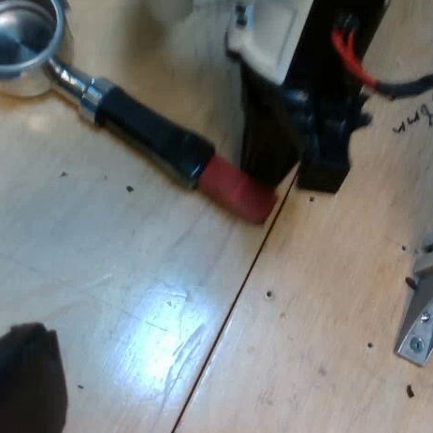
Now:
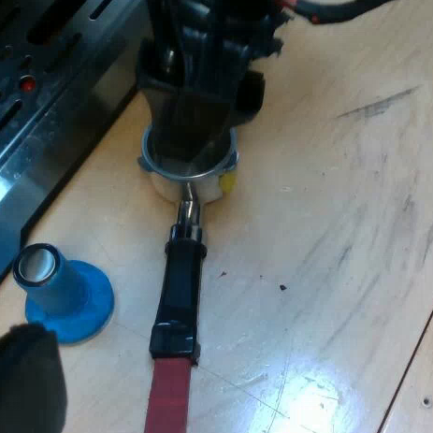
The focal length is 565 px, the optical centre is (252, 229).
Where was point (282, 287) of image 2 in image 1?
[129, 188]
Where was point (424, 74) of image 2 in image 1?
out of view
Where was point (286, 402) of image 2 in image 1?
[133, 302]
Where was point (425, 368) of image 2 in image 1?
[269, 264]
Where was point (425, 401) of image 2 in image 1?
[268, 294]
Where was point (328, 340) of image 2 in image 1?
[177, 241]
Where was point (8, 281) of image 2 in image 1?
out of view
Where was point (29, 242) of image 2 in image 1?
out of view
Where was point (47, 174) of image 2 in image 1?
out of view
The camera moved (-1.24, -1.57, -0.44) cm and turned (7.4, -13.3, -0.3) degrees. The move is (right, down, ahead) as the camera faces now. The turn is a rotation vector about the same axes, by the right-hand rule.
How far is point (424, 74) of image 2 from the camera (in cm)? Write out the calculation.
In image 1: out of view, so can't triangulate
Estimated depth ≈ 42.9 cm
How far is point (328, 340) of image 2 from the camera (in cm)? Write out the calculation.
In image 1: (177, 241)
Lens distortion: small
Corrected for the turn = (177, 241) rotated by (-7.4, 13.3, 0.3) degrees = (309, 315)
Disparity in y = 315 − 340 = -25 px
Pixels from centre = 315 − 229 = 86 px
Depth = (focal length × move down − pixels from centre × move ahead) ÷ disparity = (565 × (-1.57) − 86 × (-0.44)) ÷ (-25) = (-887.05 − (-37.84)) ÷ (-25) = -849.21 ÷ (-25) = 34.0 cm
